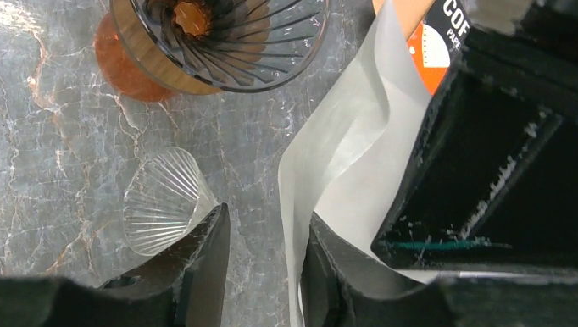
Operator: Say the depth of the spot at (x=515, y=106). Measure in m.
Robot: about 0.092 m
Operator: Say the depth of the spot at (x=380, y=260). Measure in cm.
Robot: about 13.9 cm
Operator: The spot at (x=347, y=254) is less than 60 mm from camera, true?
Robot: nope
